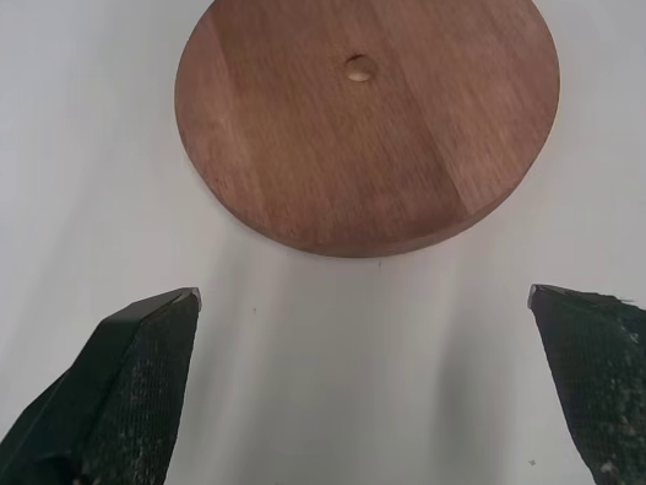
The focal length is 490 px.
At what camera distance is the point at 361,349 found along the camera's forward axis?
0.152 metres

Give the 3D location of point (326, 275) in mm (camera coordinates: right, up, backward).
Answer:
(1, -11, -163)

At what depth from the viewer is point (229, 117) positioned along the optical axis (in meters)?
0.176

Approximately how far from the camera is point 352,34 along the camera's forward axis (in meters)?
0.182

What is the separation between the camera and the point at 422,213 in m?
0.154

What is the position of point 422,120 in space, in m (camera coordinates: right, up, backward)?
(0.034, 0.041, -0.165)

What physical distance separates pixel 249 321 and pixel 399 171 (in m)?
0.070

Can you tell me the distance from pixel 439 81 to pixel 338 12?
0.050 meters

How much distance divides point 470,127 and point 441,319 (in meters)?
0.065

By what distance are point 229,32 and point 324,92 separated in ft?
0.162

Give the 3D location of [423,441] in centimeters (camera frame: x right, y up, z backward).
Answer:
(3.0, -5.9, -14.0)

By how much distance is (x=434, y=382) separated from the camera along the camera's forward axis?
0.146m

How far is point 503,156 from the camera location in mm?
157

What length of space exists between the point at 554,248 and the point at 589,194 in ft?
0.077

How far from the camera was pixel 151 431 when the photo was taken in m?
0.074

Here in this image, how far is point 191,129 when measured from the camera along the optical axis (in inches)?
6.95

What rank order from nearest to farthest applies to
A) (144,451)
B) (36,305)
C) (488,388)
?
(144,451), (488,388), (36,305)

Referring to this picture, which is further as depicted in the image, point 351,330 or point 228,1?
point 228,1

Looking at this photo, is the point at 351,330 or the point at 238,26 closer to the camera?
the point at 351,330

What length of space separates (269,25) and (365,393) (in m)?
0.141

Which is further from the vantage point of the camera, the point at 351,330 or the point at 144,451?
the point at 351,330

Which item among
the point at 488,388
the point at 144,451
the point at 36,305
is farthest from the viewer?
the point at 36,305

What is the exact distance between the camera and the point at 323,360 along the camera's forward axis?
0.153 meters
